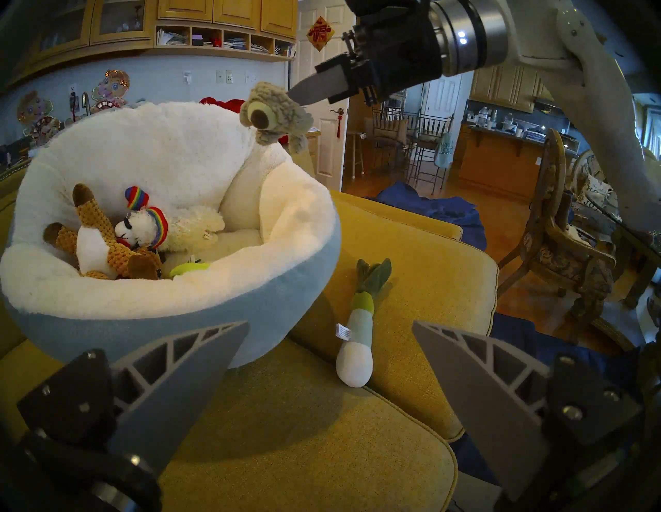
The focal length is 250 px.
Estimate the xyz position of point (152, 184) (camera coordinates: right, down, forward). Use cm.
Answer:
(-26.2, -10.7, 33.8)

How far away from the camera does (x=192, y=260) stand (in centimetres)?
37.4

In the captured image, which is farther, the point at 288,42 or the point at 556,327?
the point at 288,42

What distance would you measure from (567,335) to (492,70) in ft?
16.997

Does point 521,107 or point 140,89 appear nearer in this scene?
point 140,89

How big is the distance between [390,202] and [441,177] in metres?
1.565

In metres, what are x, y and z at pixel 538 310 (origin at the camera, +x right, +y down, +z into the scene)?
(1.397, 0.357, 1.504)

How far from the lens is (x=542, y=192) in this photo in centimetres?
117.7

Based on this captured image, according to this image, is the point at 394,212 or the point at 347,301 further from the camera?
the point at 394,212

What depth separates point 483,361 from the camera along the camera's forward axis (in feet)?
0.225

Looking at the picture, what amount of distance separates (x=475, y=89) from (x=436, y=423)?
604.3 centimetres

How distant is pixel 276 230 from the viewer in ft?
1.159

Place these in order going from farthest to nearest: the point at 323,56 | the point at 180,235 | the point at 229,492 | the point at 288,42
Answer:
the point at 323,56 → the point at 288,42 → the point at 180,235 → the point at 229,492

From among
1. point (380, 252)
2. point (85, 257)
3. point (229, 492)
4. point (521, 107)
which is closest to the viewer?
point (229, 492)

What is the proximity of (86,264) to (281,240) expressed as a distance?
0.242 m

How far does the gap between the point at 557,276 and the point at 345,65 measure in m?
1.526

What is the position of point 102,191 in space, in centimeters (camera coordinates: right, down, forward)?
(-30.8, -8.9, 28.9)

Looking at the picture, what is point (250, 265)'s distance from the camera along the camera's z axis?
23.5 cm

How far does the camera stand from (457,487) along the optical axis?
622 millimetres

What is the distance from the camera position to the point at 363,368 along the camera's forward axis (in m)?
0.347

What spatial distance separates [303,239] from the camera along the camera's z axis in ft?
0.942

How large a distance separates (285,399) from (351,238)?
0.440 m

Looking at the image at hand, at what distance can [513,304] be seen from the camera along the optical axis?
5.084ft
